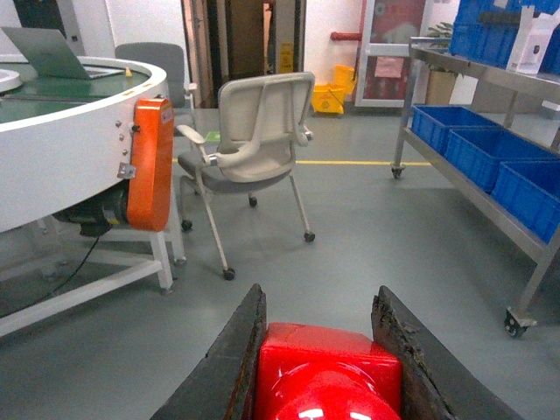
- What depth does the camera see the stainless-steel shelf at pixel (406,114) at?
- 242.0 cm
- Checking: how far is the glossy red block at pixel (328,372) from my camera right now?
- 7.4 cm
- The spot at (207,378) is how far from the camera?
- 6.5 cm
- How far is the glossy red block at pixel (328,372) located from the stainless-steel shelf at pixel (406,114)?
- 260.3 cm
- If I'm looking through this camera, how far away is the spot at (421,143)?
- 217.8 cm
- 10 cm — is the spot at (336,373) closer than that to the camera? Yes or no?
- yes
